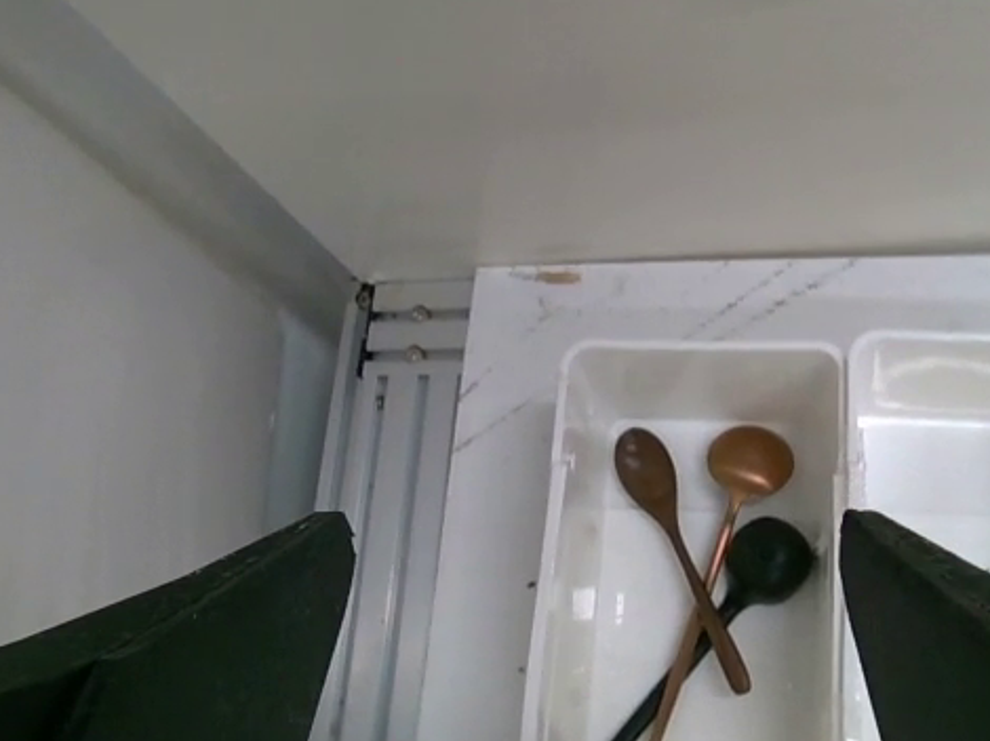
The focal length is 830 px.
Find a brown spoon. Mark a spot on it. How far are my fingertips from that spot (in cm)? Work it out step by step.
Where the fingertips would meet: at (588, 529), depth ~ 14.9 cm
Brown spoon: at (645, 468), depth ~ 47.5 cm
Forward = object depth - fingertip depth = 47.5 - 14.9 = 32.6 cm
Right of the fingertips ~ 2.0 cm
Down from the fingertips ~ 0.1 cm
Straight-line distance = sqrt(forward**2 + right**2 + down**2) = sqrt(32.6**2 + 2.0**2 + 0.1**2) = 32.7 cm
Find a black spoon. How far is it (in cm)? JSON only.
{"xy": [771, 558], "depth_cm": 43.8}
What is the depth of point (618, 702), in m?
0.45
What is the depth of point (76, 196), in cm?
42.4
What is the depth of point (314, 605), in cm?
13.4
